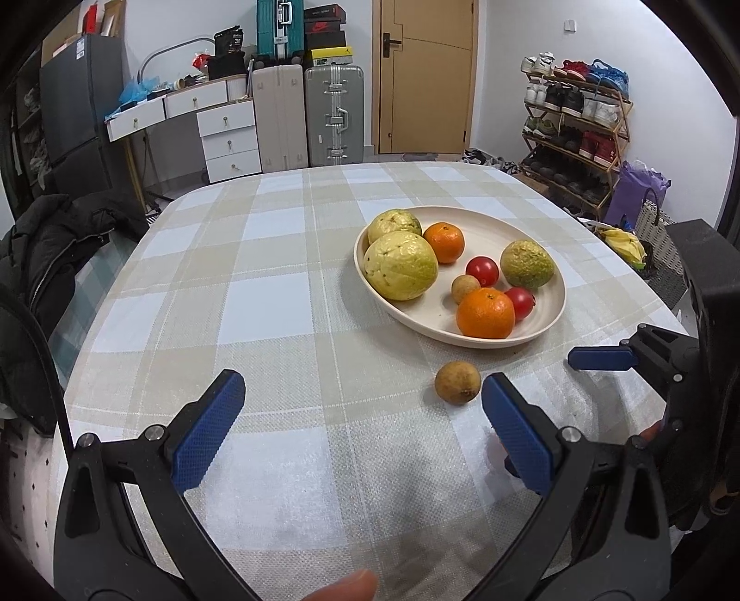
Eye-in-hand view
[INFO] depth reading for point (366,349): 23 centimeters.
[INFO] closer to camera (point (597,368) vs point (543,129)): Point (597,368).
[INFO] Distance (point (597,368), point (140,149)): 246 centimeters.
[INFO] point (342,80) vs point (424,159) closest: Point (342,80).
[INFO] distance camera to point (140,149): 141 centimeters.
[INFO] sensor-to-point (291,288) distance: 28 centimeters.
